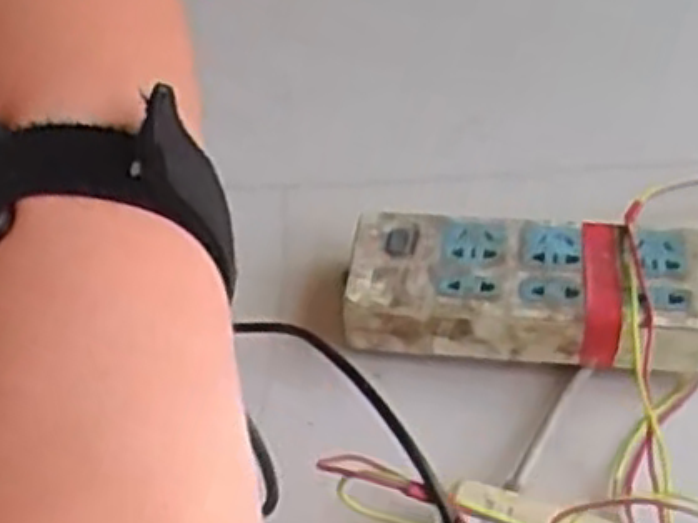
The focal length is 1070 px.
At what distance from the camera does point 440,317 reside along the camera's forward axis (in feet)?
1.74

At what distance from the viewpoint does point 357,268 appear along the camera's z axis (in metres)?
0.55

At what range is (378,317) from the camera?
0.53 m

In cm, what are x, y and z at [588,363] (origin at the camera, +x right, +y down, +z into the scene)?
(12.0, 5.1, 53.3)

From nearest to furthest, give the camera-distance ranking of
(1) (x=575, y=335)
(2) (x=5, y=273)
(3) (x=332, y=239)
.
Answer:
(2) (x=5, y=273), (1) (x=575, y=335), (3) (x=332, y=239)

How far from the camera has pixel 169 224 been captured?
0.21 m

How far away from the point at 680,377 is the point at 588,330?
0.171 ft

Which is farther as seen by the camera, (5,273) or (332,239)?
(332,239)

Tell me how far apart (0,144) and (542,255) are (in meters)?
0.38

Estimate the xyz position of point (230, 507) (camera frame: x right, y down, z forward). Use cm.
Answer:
(-2.1, 4.3, 18.6)

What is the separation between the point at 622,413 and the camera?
20.59 inches

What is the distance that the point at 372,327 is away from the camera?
1.760 ft

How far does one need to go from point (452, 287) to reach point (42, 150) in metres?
0.36

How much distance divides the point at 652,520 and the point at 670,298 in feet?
0.38

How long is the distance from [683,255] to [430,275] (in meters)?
0.13

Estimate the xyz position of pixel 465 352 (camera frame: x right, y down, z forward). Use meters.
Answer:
(0.059, 0.046, 0.539)

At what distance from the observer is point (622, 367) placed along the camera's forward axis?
1.749ft

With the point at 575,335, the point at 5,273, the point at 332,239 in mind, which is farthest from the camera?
the point at 332,239

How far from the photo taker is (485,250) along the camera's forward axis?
559 millimetres

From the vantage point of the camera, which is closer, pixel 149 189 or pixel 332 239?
pixel 149 189

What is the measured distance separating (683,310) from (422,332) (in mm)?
126

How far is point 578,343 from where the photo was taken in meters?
0.52

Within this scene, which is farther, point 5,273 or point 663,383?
point 663,383
